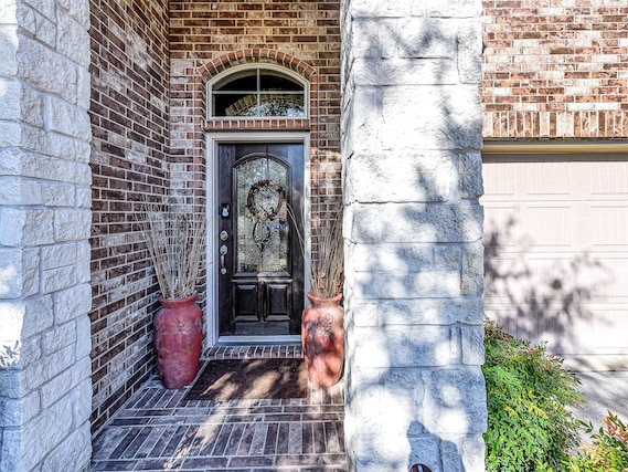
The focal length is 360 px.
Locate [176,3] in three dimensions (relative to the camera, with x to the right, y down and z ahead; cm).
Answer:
(-129, -217, 336)

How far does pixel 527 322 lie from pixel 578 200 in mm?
1265

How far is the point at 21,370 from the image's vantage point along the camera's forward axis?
1.41m

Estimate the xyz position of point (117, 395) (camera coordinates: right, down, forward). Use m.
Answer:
(-1.31, 1.06, 2.39)

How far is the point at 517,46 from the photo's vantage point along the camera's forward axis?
3177 millimetres

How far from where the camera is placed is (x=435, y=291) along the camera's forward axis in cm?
139

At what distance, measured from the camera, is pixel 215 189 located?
3516 millimetres

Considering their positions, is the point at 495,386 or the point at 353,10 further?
the point at 495,386

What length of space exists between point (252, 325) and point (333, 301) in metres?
1.19

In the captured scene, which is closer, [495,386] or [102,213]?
[495,386]

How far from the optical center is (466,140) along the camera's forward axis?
1.39 metres

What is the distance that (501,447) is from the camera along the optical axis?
4.95 ft

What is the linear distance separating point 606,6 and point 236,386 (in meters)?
4.51

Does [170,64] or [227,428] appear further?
[170,64]

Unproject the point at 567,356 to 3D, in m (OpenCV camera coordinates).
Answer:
(2.46, 1.17, 3.44)

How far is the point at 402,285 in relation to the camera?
1397mm

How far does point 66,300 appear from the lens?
168 cm

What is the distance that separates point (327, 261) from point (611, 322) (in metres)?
2.89

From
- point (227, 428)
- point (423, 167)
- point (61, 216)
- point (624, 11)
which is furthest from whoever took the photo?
point (624, 11)

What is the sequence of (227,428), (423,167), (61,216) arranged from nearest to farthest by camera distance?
(423,167) < (61,216) < (227,428)

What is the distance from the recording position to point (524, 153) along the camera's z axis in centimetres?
339

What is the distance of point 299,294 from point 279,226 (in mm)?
717

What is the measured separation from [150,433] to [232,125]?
260 centimetres
